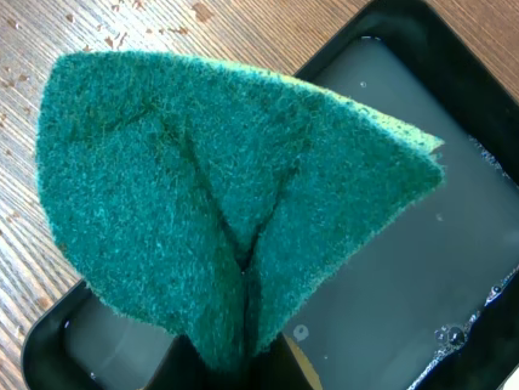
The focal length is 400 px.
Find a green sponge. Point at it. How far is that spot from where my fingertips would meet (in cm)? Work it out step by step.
Where the fingertips would meet: pixel (227, 327), depth ~ 9.5 cm
Green sponge: pixel (222, 173), depth ~ 7.7 cm
Forward = object depth - fingertip depth = 7.7 - 9.5 = -1.8 cm
Right of the fingertips ~ -0.1 cm
Down from the fingertips ~ -3.7 cm
Total distance = sqrt(forward**2 + right**2 + down**2) = sqrt((-1.8)**2 + (-0.1)**2 + (-3.7)**2) = 4.1 cm
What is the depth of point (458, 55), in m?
0.204
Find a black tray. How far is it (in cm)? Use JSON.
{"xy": [397, 18], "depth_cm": 21.2}
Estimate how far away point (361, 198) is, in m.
0.068
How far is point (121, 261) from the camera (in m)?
0.081
